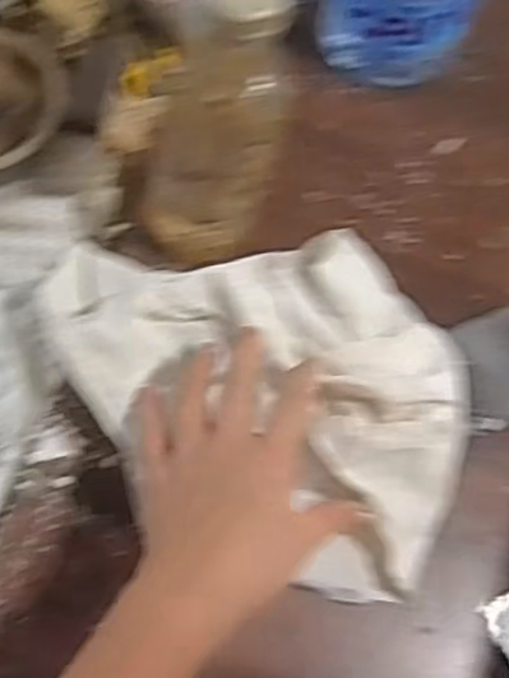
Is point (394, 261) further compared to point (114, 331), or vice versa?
point (394, 261)

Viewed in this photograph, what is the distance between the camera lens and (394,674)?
0.504 m

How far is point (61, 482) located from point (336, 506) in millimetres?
176

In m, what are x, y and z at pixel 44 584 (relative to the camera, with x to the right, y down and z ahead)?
(-0.131, 0.153, 0.499)

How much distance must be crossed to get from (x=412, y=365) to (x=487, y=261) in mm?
136

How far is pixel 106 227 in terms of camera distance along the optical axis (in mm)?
614

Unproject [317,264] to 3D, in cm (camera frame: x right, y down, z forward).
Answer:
(3.8, -4.7, 54.5)

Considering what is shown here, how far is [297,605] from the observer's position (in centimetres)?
50.4

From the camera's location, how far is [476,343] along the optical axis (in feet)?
1.886

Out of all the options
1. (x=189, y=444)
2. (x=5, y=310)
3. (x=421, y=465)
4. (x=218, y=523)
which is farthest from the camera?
(x=5, y=310)

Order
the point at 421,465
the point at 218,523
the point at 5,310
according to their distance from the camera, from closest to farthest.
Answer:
the point at 218,523, the point at 421,465, the point at 5,310

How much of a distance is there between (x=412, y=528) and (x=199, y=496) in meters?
0.154

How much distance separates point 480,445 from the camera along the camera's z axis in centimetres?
56.3

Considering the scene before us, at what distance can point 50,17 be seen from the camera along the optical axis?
611 mm

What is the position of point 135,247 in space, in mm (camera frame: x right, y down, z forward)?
(-86, -65, 596)

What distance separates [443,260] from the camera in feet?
2.018

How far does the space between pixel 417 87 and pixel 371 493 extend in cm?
33.7

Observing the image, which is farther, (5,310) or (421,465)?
(5,310)

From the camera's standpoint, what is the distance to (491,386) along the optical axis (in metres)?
0.561

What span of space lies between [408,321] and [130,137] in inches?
10.26

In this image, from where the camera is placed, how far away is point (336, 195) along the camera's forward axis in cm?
63.2

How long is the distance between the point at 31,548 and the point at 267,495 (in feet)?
0.576
